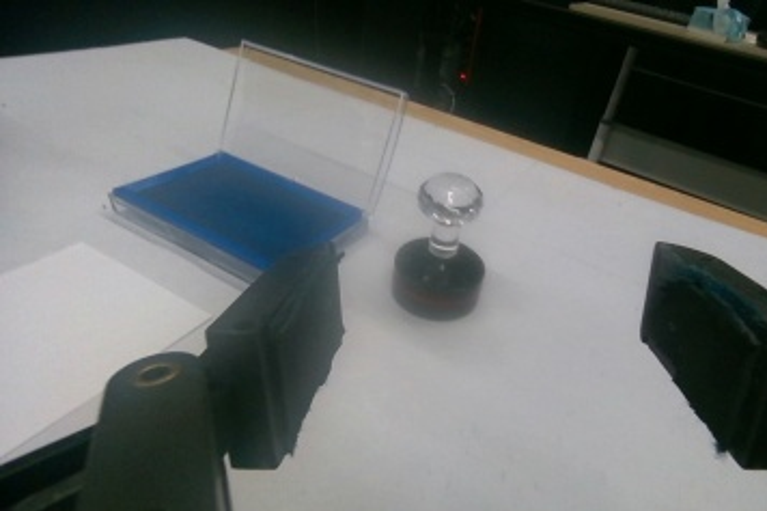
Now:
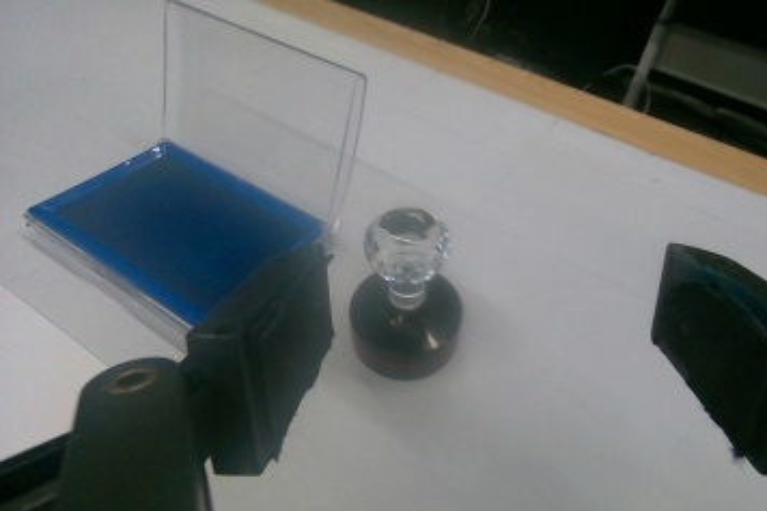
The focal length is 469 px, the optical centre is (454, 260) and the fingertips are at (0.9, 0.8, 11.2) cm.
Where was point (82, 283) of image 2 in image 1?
[158, 248]
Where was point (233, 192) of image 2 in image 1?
[285, 188]
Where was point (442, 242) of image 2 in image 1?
[478, 196]
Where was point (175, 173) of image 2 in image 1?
[233, 173]
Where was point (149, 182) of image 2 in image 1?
[212, 178]
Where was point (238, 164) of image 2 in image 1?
[286, 170]
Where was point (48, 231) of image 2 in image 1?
[129, 207]
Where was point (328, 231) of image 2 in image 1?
[366, 218]
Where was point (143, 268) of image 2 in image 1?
[216, 232]
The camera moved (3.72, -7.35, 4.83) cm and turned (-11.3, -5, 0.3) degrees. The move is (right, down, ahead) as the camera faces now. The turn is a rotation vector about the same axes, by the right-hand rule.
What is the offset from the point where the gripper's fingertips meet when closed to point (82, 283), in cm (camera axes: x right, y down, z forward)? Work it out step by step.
In image 1: (158, 248)
Lens distortion: small
Corrected for the turn = (158, 248) rotated by (11.3, 5, -0.3) degrees = (206, 158)
Disparity in y = 158 − 283 = -125 px
Pixels from centre = 158 − 260 = -102 px
Depth = (focal length × move down − pixels from centre × move ahead) / disparity = (469 × (-7.35) − (-102) × 4.83) / (-125) = (-3447.15 − (-492.66)) / (-125) = -2954.49 / (-125) = 23.6 cm
Right of the camera ≈ -18.9 cm
Down from the camera ≈ 1.2 cm
Offset = (right, down, depth) − fingertips = (-18.9, 1.2, 23.6) − (0.9, 0.8, 11.2) = (-19.8, 0.4, 12.4) cm
Would the fingertips close on that exact spot? no
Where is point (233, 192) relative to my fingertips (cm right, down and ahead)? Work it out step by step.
In image 1: (285, 188)
Lens distortion: small
Corrected for the turn = (285, 188) rotated by (11.3, 5, -0.3) degrees = (322, 93)
Disparity in y = 93 − 192 = -99 px
Pixels from centre = 93 − 260 = -167 px
Depth = (focal length × move down − pixels from centre × move ahead) / disparity = (469 × (-7.35) − (-167) × 4.83) / (-99) = (-3447.15 − (-806.61)) / (-99) = -2640.54 / (-99) = 26.7 cm
Right of the camera = (x − centre x) × depth / focal length = (233 − 454) × 26.7 / 469 = -12.6 cm
Down from the camera = (y − centre y) × depth / focal length = (192 − 260) × 26.7 / 469 = -3.9 cm
Offset = (right, down, depth) − fingertips = (-12.6, -3.9, 26.7) − (0.9, 0.8, 11.2) = (-13.5, -4.7, 15.5) cm
Would the fingertips close on that exact spot? no
